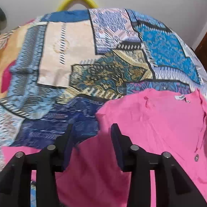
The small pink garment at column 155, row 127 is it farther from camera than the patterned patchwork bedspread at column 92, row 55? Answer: no
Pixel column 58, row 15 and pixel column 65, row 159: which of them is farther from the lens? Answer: Pixel column 58, row 15, by depth.
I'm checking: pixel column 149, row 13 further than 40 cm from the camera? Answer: yes
